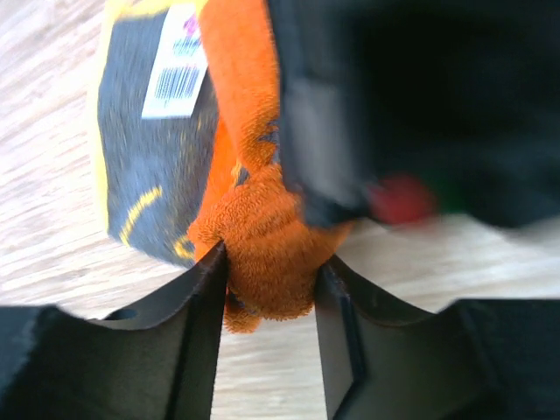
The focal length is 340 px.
**What is the depth value of point (28,51)?
A. 33 centimeters B. 20 centimeters C. 12 centimeters**
B

**What's the depth of point (63,274) in this frame?
A. 14 centimeters B. 22 centimeters**
B

**From where this photo was taken, how far away is point (119,113)?
A. 47 centimeters B. 79 centimeters C. 17 centimeters D. 28 centimeters**
C

**Is point (468,271) in excess of 6.2 centimeters from the lens?
A. Yes B. No**
A

**Of point (345,309) and point (159,73), which is a longer way from the camera?
A. point (345,309) B. point (159,73)**
B

**Point (80,175) and point (468,271): distance?
A. 41 centimeters B. 20 centimeters**
B

**If I'm looking through this camera, how far away is point (80,175)?
A. 37 centimeters B. 20 centimeters C. 69 centimeters D. 11 centimeters**
B

**how far is it point (119,113) to point (63,274)
A. 6 centimeters B. 12 centimeters C. 3 centimeters**
B

